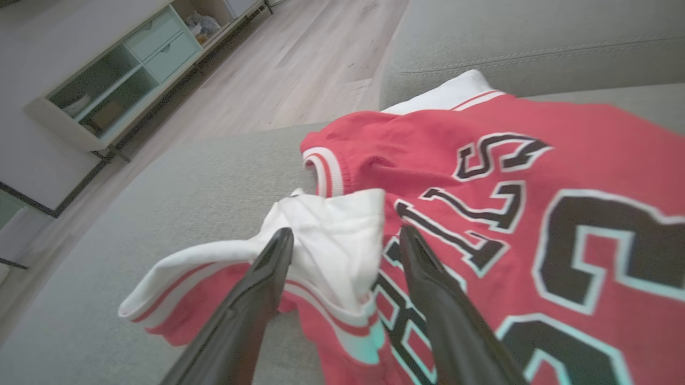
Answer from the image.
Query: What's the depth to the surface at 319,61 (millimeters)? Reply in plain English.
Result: The surface at 319,61 is at a depth of 1345 mm.
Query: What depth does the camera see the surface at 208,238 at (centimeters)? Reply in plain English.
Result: From the viewpoint of this photo, the surface at 208,238 is 23.7 cm away.
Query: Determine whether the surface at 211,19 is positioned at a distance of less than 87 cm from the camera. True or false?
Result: false
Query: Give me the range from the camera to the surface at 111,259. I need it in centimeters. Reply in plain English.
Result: Measured from the camera, the surface at 111,259 is 29.5 cm away.
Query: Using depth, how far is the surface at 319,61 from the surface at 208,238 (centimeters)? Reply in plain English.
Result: In the real scene, the surface at 319,61 and the surface at 208,238 are separated by 137.1 cm, point to point.
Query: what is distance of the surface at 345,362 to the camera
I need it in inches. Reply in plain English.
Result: The z-distance from the camera to the surface at 345,362 is 4.0 in.
